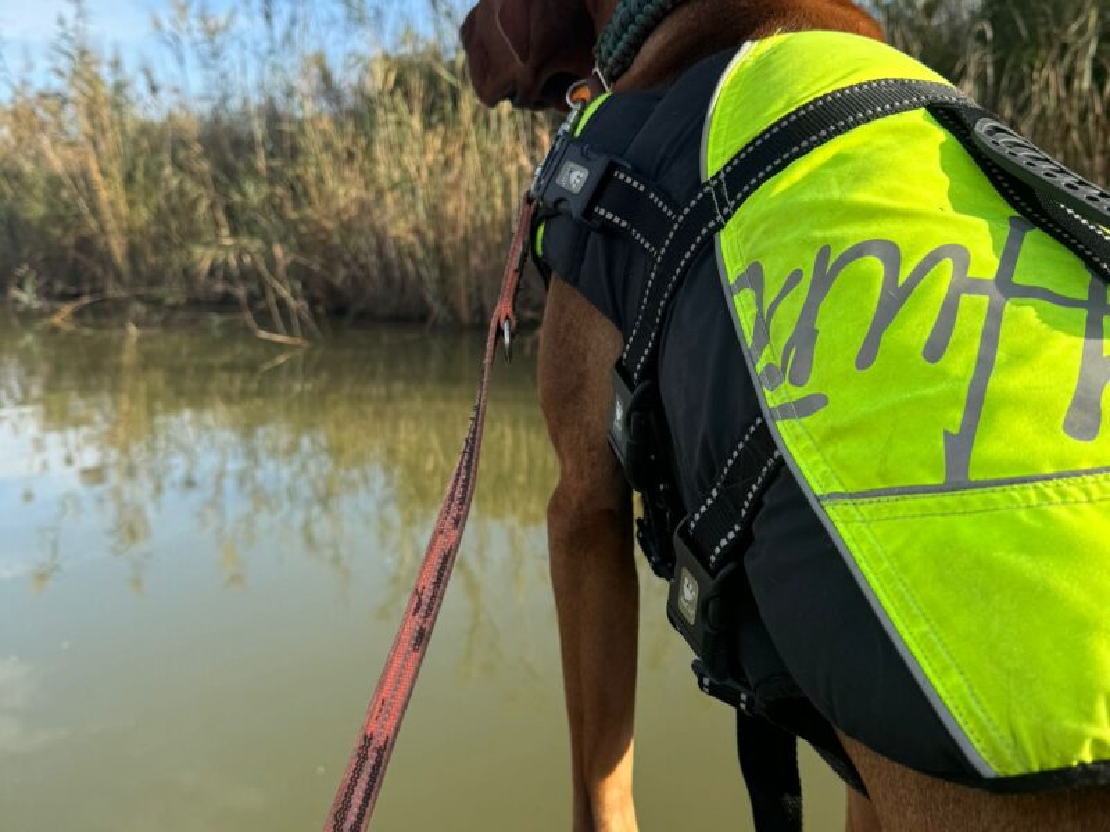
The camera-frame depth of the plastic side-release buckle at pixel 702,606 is 55.7 centimetres.
